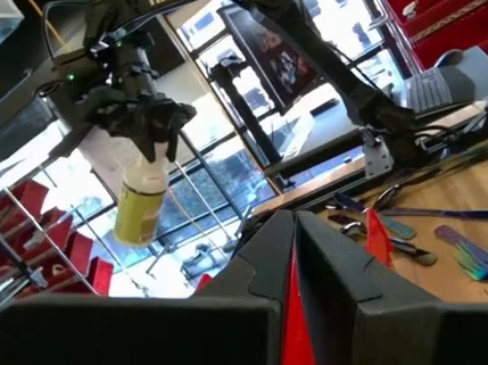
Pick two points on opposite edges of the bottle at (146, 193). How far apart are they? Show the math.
True size: about 6.5 cm
Edges: (122, 189), (163, 197)
Apparent size = sqrt((163 - 122)^2 + (197 - 189)^2) = 42 px
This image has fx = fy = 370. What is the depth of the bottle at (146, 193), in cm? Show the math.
Depth = focal length * true size / apparent size = 370 * 6.5 / 42 = 57.3 cm
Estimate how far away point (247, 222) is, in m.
0.851
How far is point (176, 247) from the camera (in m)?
4.067
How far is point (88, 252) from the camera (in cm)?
370.2
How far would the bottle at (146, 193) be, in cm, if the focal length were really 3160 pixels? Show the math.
Depth = focal length * true size / apparent size = 3160 * 6.5 / 42 = 489.0 cm
